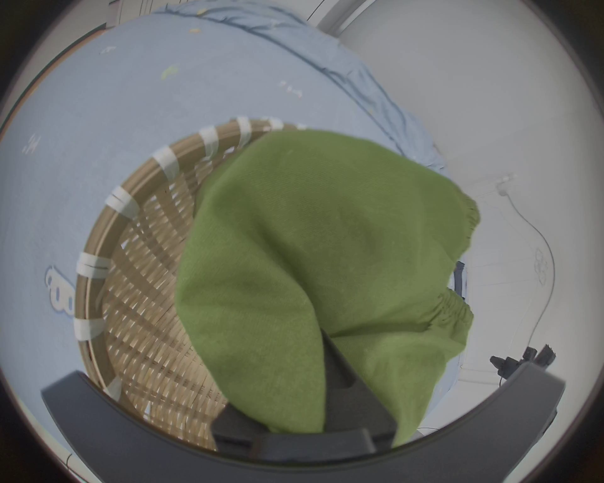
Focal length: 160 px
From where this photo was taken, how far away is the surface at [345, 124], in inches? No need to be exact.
about 11 inches
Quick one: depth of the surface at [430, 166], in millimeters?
about 489 millimeters
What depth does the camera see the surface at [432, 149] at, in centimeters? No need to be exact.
about 53 centimeters
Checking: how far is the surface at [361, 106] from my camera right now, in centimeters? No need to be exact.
about 37 centimeters
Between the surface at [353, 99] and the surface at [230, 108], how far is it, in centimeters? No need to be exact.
about 38 centimeters
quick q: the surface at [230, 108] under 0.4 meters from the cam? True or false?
true
